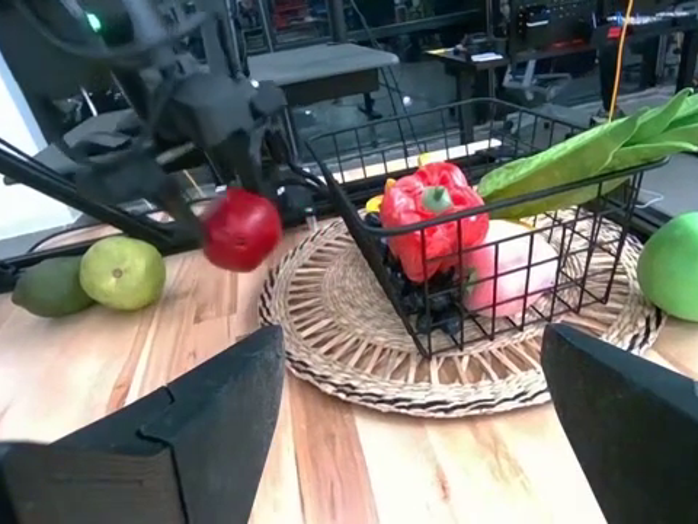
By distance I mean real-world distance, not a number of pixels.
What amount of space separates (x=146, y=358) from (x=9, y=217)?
3293 mm

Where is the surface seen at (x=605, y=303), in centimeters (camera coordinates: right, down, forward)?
(21.1, 3.4, 37.4)

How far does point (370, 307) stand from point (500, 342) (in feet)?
0.41

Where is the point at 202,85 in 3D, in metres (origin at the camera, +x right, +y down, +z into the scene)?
(-0.110, -0.134, 0.361)

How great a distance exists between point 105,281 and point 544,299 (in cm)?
41.5

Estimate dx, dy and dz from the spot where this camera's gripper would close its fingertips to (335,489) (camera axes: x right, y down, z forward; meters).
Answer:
(-0.025, 0.119, 0.176)

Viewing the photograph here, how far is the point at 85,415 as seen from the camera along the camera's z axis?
1.253ft

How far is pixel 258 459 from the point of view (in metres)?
0.09

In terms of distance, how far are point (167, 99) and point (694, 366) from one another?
42.4 centimetres

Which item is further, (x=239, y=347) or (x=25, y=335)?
(x=25, y=335)

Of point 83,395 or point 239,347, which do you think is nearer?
point 239,347

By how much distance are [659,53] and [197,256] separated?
4.07 m

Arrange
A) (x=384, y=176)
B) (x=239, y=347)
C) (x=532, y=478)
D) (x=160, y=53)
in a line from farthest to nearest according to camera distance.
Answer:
(x=384, y=176), (x=160, y=53), (x=532, y=478), (x=239, y=347)

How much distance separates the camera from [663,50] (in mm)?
3371

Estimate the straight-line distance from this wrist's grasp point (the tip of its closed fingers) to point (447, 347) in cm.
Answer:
26.7

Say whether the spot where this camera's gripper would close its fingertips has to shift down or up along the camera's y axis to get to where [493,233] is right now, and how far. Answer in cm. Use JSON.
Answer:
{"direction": "up", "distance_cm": 3.9}

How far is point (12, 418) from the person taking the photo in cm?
39.4

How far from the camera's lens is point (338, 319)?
425 mm

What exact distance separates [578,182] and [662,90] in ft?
13.05

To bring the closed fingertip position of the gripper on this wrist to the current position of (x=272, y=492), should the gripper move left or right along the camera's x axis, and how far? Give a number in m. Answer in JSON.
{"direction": "left", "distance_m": 0.063}

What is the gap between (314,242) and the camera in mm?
564

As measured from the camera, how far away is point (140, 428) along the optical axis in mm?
62

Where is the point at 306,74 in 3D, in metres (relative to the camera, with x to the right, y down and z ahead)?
(-0.082, -0.365, 0.923)

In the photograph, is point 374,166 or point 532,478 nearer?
point 532,478

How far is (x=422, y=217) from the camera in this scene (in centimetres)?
31.3

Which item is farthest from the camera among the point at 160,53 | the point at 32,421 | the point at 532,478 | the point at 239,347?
the point at 32,421

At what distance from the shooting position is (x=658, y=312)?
0.35 metres
